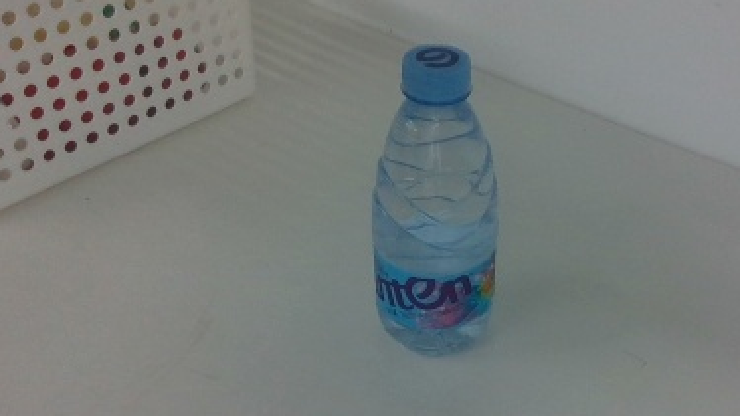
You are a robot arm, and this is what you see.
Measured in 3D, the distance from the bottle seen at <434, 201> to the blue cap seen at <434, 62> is 6.6 centimeters.
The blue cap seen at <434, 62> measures 3.0 centimeters across.
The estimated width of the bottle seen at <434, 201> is 6.1 centimeters.
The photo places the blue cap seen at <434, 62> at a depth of 40.3 centimeters.
